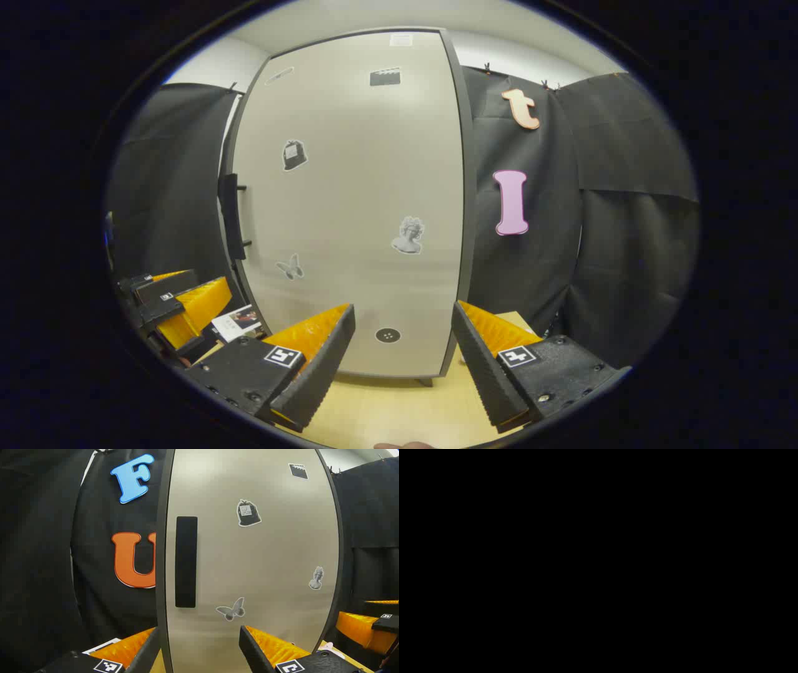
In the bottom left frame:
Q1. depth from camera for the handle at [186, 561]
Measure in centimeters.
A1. 24.2 cm, roughly.

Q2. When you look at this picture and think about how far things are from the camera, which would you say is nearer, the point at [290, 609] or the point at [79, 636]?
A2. The point at [290, 609] is closer to the camera.

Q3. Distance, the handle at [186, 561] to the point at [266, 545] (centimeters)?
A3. It's about 12.9 cm.

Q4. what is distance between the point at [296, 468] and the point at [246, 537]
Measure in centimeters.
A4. Around 21.0 cm, point to point.

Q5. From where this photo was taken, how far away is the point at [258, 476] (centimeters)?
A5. That's 23.1 cm.

